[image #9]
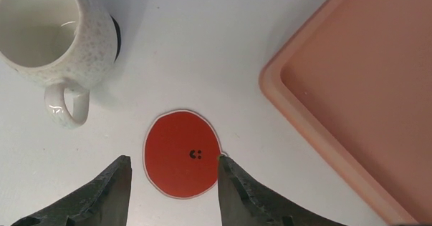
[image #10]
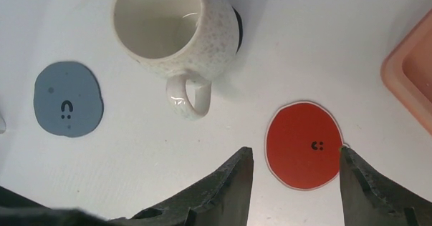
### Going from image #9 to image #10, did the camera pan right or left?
left

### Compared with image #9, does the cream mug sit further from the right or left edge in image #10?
left

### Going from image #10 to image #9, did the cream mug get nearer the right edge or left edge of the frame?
left edge

